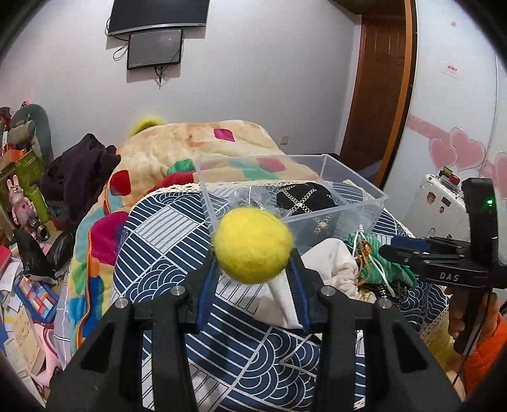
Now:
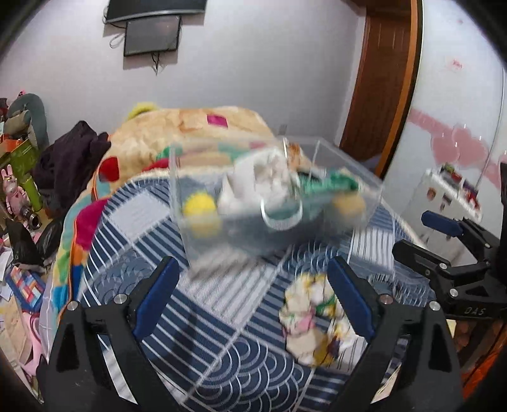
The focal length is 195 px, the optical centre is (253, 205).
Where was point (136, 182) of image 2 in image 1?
[156, 196]
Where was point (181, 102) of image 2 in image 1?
[184, 115]
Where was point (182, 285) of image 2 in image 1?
[218, 290]
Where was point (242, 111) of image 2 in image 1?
[247, 125]
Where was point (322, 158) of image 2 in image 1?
[328, 173]
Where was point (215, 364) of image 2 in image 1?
[253, 357]
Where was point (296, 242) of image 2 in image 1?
hidden
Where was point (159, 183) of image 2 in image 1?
[181, 197]
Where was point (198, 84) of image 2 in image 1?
[201, 98]
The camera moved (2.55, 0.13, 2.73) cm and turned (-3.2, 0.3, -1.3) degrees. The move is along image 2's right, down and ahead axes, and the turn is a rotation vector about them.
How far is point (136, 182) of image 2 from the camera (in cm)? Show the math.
Match in image 1: (156, 196)
Lens distortion: too large to triangulate
Depth ≈ 28.1 cm
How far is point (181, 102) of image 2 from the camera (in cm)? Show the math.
Match in image 1: (184, 115)
Lens distortion: too large to triangulate
Depth ≈ 126.8 cm
